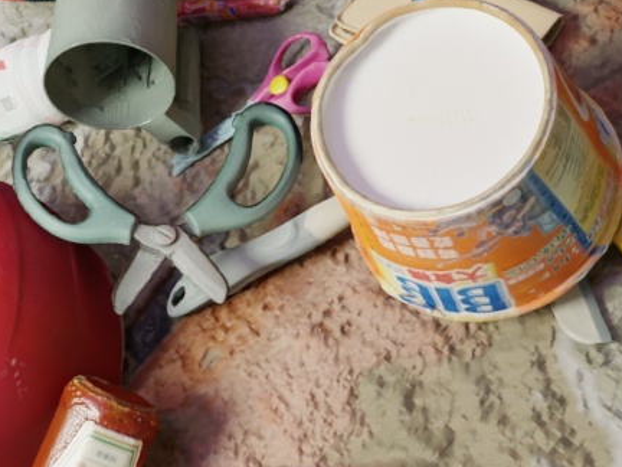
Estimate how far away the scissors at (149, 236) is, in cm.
79.8
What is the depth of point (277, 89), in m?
0.85
